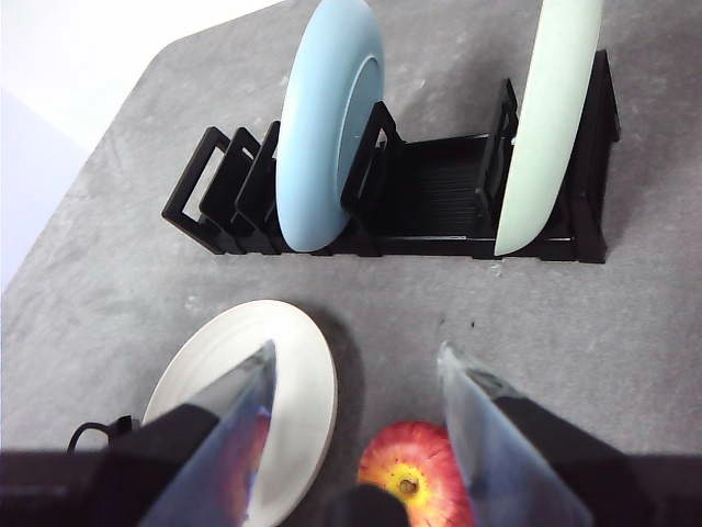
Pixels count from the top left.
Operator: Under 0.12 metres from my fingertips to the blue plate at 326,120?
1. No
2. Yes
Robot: 1
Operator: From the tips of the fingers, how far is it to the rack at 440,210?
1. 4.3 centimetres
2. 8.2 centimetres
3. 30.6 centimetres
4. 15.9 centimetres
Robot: 3
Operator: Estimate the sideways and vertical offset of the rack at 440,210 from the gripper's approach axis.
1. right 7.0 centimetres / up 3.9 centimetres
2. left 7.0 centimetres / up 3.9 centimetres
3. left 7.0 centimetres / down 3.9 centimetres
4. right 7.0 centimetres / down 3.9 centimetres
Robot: 4
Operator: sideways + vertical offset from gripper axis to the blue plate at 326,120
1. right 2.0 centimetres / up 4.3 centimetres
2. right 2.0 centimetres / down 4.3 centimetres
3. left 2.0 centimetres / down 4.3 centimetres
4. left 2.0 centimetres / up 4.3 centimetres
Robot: 4
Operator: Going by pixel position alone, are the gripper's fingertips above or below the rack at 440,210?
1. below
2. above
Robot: 1
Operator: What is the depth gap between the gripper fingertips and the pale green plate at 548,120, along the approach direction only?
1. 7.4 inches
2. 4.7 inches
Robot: 2
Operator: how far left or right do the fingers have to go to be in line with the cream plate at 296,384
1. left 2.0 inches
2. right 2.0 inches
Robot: 1
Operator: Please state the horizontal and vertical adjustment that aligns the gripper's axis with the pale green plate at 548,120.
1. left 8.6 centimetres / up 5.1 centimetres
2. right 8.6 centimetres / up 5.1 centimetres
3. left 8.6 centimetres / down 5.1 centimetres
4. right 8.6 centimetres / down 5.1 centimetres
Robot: 2
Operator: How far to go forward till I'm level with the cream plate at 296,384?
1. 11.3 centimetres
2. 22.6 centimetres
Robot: 2
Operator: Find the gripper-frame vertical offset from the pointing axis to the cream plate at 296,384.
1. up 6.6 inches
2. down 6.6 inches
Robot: 2
